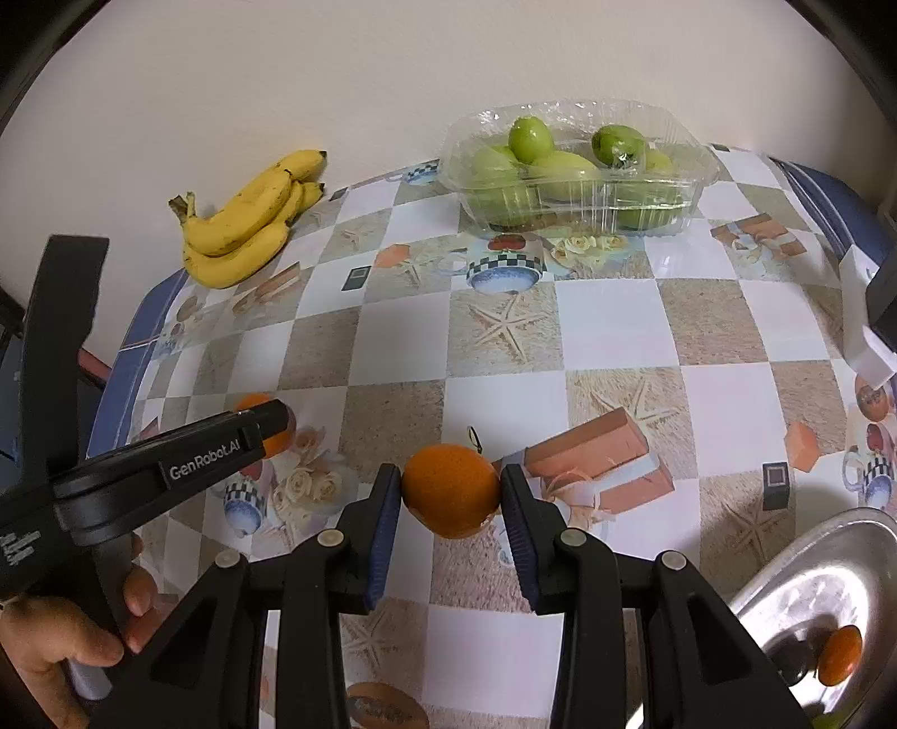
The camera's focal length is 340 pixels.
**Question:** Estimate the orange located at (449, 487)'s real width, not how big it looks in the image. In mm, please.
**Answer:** About 35 mm.

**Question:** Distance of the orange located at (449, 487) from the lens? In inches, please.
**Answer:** It's 4.3 in away.

